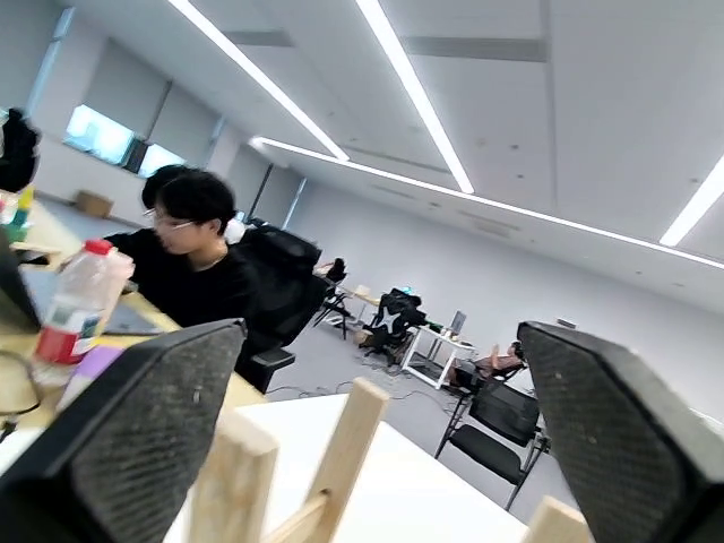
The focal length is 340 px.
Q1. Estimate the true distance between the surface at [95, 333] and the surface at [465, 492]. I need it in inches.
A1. 28.9 inches

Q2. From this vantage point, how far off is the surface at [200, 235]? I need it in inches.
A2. 37.5 inches

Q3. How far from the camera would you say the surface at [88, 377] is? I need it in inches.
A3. 18.4 inches

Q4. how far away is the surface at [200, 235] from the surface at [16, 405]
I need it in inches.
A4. 24.4 inches

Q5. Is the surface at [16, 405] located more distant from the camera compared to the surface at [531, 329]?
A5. Yes

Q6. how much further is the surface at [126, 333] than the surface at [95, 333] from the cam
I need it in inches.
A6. 7.2 inches

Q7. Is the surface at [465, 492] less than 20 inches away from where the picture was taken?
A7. No

